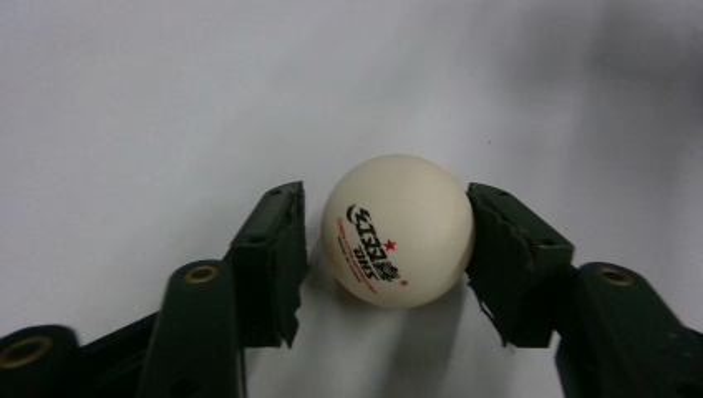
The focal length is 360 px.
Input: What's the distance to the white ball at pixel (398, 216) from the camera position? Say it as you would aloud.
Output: Three inches.
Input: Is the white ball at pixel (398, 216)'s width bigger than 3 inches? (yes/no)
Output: No.
